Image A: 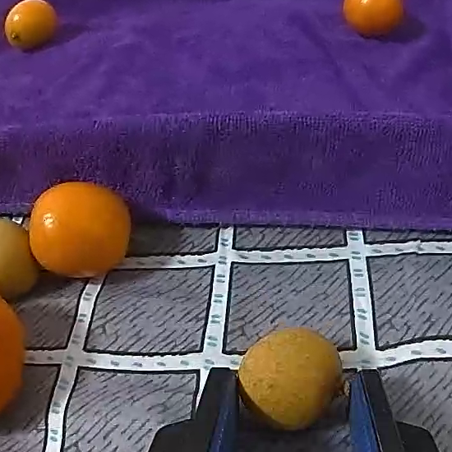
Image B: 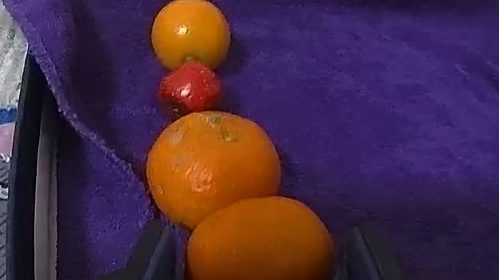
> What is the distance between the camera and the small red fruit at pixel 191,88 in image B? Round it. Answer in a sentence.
From where the picture was taken, the small red fruit at pixel 191,88 in image B is about 17cm away.
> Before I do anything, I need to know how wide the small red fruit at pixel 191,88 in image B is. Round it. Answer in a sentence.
The small red fruit at pixel 191,88 in image B has a width of 2cm.
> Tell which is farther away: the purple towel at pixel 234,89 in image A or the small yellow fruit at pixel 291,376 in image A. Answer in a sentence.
Of the two, the purple towel at pixel 234,89 in image A and the small yellow fruit at pixel 291,376 in image A, the farther is the purple towel.
